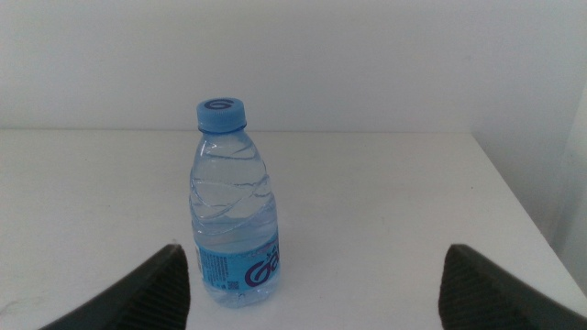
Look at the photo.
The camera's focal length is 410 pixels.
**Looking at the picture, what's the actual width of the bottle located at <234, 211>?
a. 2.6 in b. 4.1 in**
a

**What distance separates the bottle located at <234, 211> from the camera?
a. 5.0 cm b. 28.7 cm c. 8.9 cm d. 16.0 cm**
b

